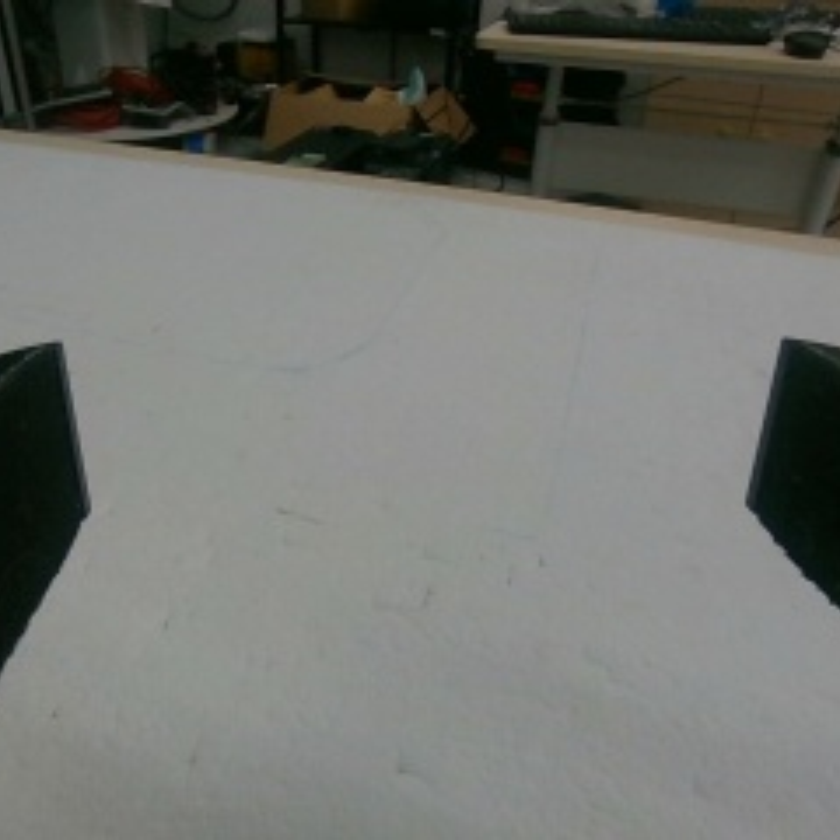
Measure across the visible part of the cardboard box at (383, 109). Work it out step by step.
Real size ≈ 65.8 cm
Endpoints: (270, 114), (459, 107)
Size in pixels = √((459 − 270)² + (114 − 107)²) = 189 px
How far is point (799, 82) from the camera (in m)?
1.131
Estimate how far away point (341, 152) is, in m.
1.703
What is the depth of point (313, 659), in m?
0.158
